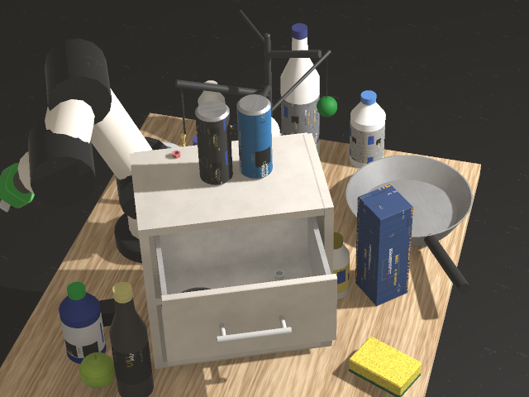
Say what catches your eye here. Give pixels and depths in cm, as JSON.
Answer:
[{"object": "can", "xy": [214, 142], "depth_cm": 196.1}, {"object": "bottle", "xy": [130, 346], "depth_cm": 201.1}]

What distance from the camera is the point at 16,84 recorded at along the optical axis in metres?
3.995

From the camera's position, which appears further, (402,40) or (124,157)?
(402,40)

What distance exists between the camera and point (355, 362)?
211.1cm

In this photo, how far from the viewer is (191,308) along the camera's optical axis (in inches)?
73.67

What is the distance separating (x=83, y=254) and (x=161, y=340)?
0.286 meters

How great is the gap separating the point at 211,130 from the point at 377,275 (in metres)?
0.446

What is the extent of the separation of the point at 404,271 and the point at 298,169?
317 mm

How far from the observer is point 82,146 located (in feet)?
6.805

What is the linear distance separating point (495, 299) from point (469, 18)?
131.2 centimetres

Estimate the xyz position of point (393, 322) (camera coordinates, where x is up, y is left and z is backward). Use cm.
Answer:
(-21.6, -22.6, -221.9)

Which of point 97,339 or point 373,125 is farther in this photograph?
point 373,125

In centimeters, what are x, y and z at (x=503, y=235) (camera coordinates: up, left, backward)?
(-9.9, -64.2, -340.8)

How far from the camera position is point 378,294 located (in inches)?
87.83

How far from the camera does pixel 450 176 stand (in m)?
2.466

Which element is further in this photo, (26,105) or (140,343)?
(26,105)

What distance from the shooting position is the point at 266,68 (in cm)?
221.5

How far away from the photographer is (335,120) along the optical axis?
381.3 cm
